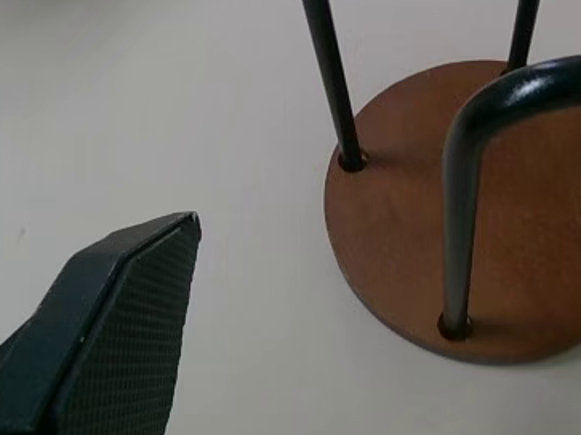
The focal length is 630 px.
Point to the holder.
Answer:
[492, 208]

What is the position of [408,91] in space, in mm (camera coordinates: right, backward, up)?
(41, -216, 44)

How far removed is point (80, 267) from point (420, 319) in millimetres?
122

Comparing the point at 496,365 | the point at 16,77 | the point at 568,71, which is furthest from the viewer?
the point at 16,77

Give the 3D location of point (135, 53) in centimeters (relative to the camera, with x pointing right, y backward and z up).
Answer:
(-6.2, -25.6, 6.6)

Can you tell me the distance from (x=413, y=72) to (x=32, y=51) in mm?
157

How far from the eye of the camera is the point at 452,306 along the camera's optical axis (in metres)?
0.156

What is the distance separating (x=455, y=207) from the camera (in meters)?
0.116

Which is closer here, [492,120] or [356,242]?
[492,120]

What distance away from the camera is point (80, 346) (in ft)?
0.221

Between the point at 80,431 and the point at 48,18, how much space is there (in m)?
0.249

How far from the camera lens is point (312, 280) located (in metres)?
0.200

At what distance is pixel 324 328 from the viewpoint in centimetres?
19.2

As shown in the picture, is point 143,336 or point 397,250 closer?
point 143,336

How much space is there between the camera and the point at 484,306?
179 mm

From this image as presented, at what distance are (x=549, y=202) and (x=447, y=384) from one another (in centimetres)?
6.3

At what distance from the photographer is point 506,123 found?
88 millimetres

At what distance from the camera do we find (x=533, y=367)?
6.78 inches
